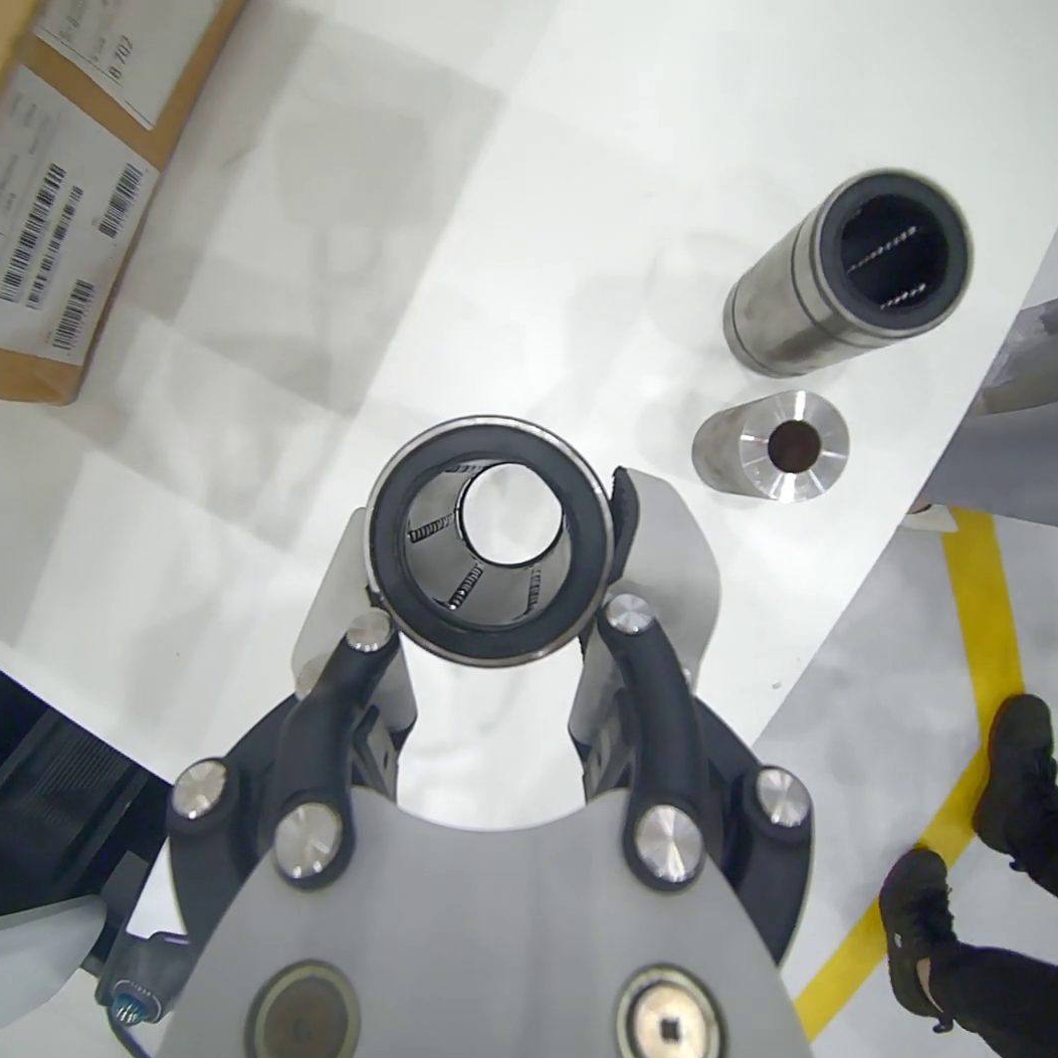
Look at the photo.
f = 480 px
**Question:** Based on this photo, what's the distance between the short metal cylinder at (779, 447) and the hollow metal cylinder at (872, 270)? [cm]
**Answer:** 7.6 cm

